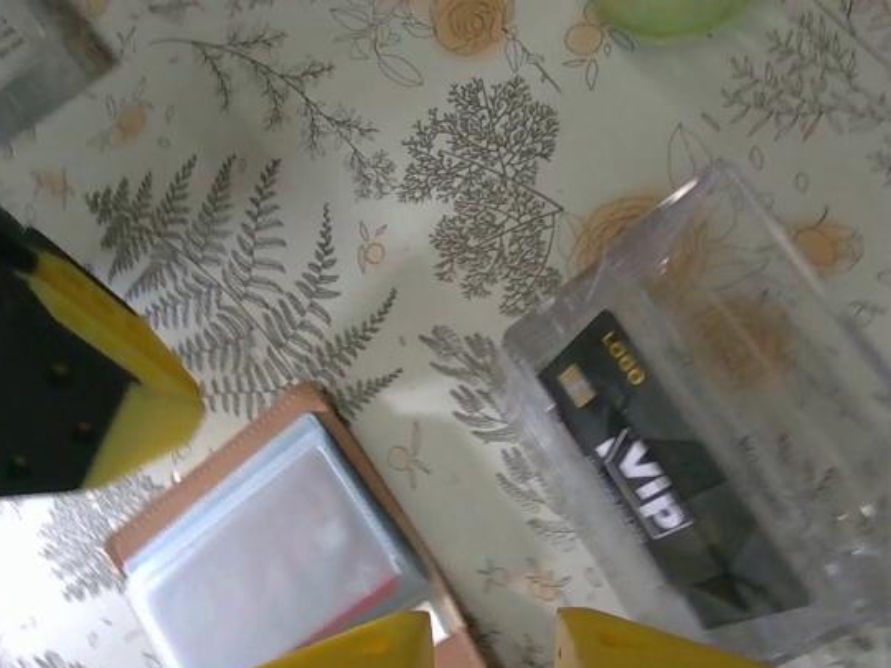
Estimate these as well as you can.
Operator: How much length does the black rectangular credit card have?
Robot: Roughly 83 millimeters.
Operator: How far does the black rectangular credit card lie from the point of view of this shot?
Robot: Roughly 162 millimeters.
